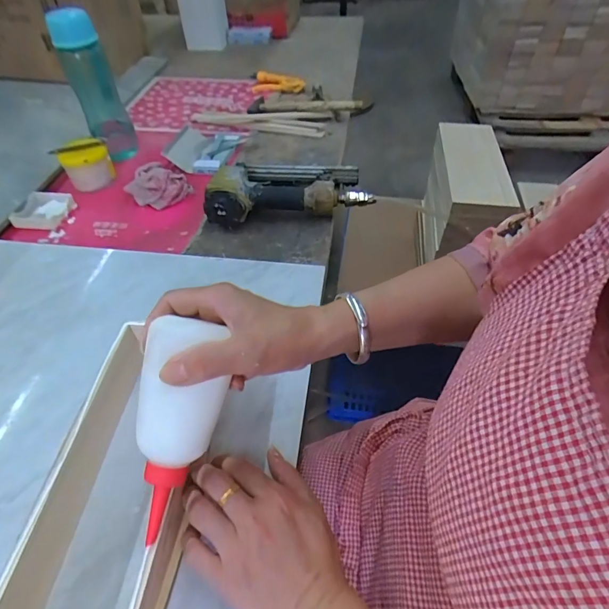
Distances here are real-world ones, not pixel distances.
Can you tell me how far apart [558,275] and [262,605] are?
11.46 inches

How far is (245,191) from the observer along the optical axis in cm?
61.1

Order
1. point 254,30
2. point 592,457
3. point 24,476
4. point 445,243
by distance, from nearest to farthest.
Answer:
point 592,457, point 24,476, point 445,243, point 254,30

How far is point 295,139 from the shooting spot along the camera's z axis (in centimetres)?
83.5

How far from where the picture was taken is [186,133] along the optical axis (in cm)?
81.2

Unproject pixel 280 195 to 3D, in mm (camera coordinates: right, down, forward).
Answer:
(-38, -169, 632)

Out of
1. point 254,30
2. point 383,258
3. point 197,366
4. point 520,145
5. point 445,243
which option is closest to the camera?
point 197,366

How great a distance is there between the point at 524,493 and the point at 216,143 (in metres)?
0.813

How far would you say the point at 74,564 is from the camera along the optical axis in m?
0.326

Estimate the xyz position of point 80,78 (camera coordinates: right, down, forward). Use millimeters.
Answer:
(-386, -389, 699)

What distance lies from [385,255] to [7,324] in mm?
775

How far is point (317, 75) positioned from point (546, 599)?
1.175 meters

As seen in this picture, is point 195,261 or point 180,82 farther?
point 180,82

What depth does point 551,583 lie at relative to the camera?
139mm

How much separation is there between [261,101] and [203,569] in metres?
0.926

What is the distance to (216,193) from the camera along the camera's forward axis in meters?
0.592

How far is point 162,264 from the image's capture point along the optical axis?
22.04 inches

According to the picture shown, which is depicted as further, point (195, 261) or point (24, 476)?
point (195, 261)

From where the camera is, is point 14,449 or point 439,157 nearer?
point 14,449

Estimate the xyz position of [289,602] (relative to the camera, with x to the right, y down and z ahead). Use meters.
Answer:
(-0.010, 0.210, 0.287)

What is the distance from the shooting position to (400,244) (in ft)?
3.319

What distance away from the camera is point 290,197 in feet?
2.090

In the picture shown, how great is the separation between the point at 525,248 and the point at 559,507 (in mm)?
145
